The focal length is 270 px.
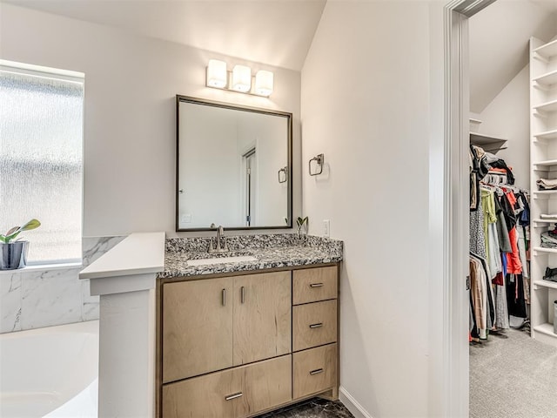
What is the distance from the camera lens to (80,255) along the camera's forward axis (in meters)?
1.87

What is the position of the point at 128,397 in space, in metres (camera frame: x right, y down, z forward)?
(-0.46, 0.58, 0.84)

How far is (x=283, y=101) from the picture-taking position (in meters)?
2.30

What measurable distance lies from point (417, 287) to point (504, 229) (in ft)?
6.12

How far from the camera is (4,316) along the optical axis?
1613 millimetres

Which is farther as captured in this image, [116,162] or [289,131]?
[289,131]

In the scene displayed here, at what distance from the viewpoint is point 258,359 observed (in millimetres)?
1563

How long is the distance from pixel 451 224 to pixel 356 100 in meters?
0.92

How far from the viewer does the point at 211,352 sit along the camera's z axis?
1.45m

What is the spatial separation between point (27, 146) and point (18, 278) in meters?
0.84

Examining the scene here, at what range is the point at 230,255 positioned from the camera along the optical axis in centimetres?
195

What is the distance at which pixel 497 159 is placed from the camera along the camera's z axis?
8.84 ft

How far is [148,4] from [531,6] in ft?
9.96

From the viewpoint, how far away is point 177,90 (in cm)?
197

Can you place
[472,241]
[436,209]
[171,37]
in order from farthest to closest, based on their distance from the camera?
1. [472,241]
2. [171,37]
3. [436,209]

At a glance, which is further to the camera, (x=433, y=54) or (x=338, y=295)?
(x=338, y=295)

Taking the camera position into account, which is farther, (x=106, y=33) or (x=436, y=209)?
(x=106, y=33)

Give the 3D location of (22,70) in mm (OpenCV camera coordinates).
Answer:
(-1624, -880, 1726)

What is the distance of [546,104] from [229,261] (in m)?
3.07

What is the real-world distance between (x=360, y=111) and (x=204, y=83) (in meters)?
1.19

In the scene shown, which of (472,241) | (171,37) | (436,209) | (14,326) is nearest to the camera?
(436,209)

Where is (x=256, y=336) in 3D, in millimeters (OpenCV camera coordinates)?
(-127, 730, 1559)

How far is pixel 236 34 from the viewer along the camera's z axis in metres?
2.01
